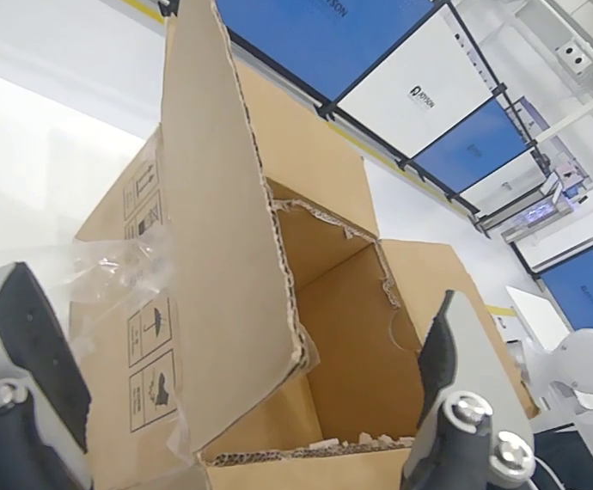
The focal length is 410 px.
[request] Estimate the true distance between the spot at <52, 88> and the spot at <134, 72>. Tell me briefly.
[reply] 0.51 metres
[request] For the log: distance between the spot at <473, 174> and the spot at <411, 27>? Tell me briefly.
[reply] Straight line: 2.60 metres.
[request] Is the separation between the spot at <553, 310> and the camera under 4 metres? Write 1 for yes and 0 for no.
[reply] 1
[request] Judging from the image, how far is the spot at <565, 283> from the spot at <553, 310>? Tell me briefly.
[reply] Around 5.35 metres.
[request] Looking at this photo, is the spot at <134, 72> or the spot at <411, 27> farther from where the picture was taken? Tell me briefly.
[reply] The spot at <411, 27> lies farther out.
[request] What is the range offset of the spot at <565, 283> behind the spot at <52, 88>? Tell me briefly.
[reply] 5.23 metres farther.
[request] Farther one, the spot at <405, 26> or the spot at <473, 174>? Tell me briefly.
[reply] The spot at <473, 174> sits farther back.
